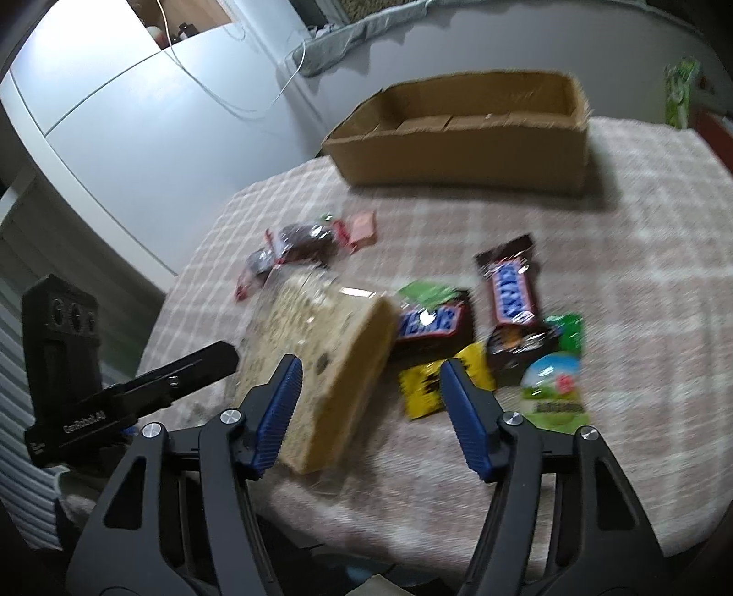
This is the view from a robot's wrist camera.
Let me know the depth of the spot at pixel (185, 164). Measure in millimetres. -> 424 millimetres
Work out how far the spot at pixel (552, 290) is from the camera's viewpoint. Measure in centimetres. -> 14.6 centimetres
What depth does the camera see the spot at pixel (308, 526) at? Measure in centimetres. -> 12.0 centimetres
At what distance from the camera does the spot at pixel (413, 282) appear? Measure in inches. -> 7.7 inches
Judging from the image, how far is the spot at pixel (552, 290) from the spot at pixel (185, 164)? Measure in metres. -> 0.592 metres
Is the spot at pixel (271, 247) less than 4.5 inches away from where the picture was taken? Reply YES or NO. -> NO
